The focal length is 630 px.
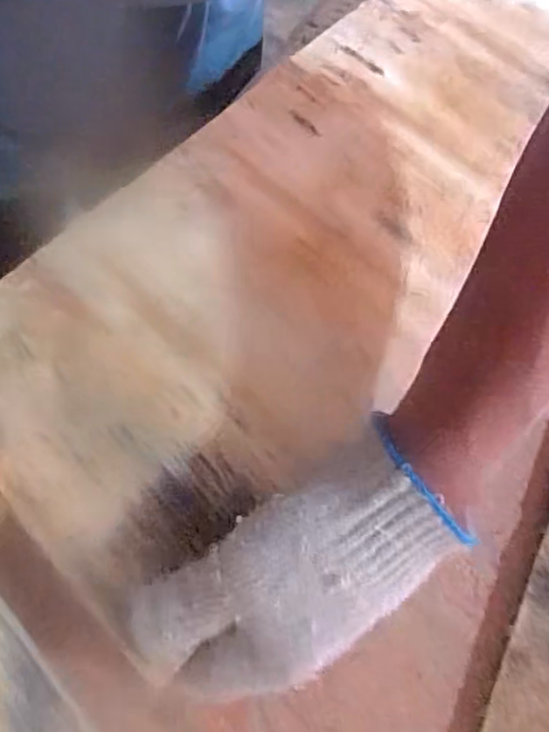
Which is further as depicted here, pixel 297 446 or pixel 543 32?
pixel 543 32

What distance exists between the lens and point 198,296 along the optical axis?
34.3 cm

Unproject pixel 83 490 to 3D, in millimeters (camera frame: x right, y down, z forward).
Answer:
(-92, 56, 306)

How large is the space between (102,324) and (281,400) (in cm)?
10.2

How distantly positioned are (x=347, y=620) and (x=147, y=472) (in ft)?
0.356

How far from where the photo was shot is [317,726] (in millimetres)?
345

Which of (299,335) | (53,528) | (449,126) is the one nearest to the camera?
(53,528)

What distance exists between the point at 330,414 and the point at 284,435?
0.084 feet

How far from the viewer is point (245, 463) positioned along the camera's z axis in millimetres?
321

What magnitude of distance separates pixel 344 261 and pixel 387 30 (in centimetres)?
18.9

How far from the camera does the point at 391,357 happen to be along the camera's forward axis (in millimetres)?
348

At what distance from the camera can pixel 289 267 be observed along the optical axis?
13.92 inches

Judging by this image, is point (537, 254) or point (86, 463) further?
point (86, 463)

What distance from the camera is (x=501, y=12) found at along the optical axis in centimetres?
44.2

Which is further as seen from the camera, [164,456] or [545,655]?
[545,655]

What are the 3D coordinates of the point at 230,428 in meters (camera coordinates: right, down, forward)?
(-0.024, 0.028, 0.325)

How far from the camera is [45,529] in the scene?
300 mm

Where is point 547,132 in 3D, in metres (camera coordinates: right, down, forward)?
(0.119, -0.105, 0.282)

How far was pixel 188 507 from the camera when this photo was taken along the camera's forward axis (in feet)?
1.019

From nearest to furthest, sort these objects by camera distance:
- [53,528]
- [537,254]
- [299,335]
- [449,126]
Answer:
[537,254]
[53,528]
[299,335]
[449,126]

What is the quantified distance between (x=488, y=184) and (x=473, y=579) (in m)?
0.222

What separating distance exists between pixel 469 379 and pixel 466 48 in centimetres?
28.5

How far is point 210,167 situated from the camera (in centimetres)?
36.4
